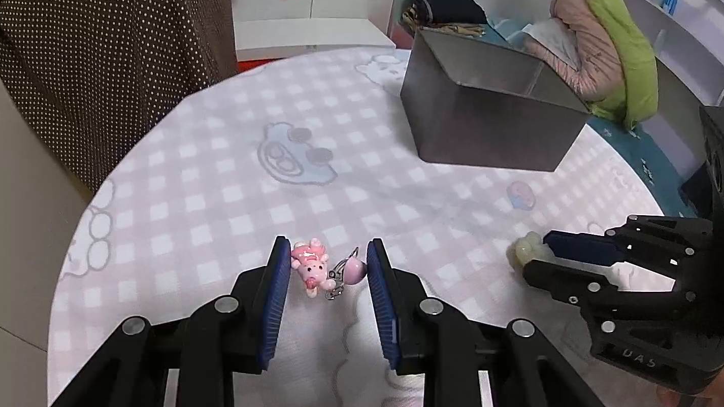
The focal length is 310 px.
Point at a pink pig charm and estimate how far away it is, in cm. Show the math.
Position in the image: (309, 258)
Edges: (298, 272), (327, 261)
Size in the image = √((327 − 298)² + (272 − 261)²) = 31 px
Physical size ≈ 1.3 cm
Distance from the camera = focal length × physical size ÷ size in the image = 310 × 1.3 ÷ 31 = 13.0 cm
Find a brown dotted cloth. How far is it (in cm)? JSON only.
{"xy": [103, 33], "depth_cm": 41.4}
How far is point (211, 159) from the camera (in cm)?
20.3
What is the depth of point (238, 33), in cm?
108.7
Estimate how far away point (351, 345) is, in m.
0.130
